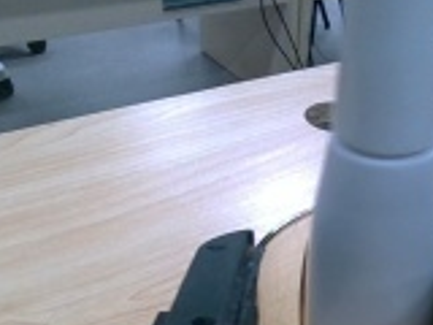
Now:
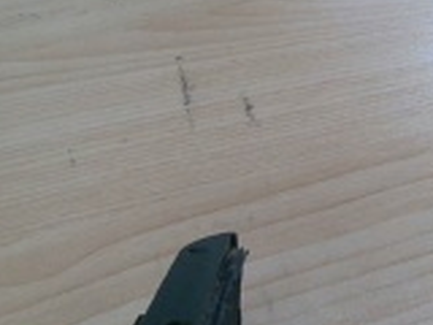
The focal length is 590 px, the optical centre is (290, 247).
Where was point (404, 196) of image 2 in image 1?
out of view
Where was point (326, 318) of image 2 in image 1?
out of view
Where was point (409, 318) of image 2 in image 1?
out of view
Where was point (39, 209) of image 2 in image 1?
out of view
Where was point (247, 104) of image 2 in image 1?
out of view
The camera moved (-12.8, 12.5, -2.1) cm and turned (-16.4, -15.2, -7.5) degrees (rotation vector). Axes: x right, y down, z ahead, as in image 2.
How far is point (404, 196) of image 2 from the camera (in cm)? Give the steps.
Same point in image 1: out of view, so can't triangulate
Depth ≈ 18.3 cm
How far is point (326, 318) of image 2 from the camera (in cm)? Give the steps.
Same point in image 1: out of view, so can't triangulate
Depth ≈ 16.1 cm
